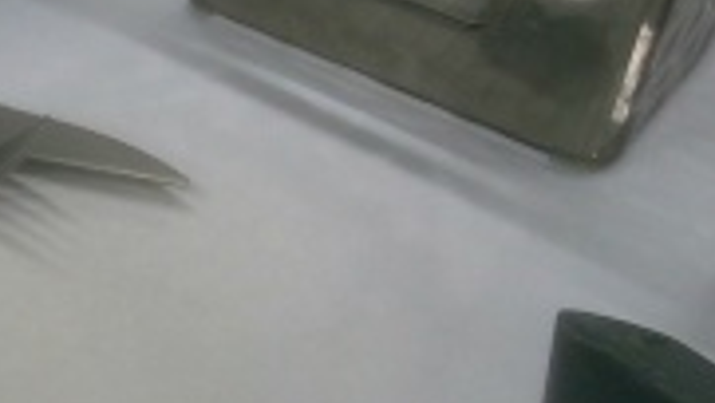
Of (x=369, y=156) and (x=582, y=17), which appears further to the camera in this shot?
(x=369, y=156)

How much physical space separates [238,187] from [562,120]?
0.278 ft

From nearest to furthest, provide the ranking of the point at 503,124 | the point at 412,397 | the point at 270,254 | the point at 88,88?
the point at 412,397 → the point at 270,254 → the point at 503,124 → the point at 88,88

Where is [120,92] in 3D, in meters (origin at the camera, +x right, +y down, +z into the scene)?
(-0.075, -0.035, 0.270)

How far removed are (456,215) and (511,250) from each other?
1.7 centimetres

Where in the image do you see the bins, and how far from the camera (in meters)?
(527,5), 0.220 meters

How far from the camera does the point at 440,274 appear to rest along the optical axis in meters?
0.220

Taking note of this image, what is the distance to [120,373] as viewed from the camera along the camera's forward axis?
7.77 inches

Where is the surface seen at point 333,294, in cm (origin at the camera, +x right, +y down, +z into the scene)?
(-0.6, 2.3, 21.6)

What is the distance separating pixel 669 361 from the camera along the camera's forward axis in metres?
0.091

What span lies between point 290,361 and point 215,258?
38mm

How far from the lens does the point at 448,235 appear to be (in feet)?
0.753

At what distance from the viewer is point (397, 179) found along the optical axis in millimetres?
243

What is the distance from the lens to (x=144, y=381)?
0.644ft

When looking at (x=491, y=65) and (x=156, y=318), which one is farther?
(x=491, y=65)

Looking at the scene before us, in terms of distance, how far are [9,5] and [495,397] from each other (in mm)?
222

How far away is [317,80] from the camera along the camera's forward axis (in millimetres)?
272

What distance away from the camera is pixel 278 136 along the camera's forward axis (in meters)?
0.255
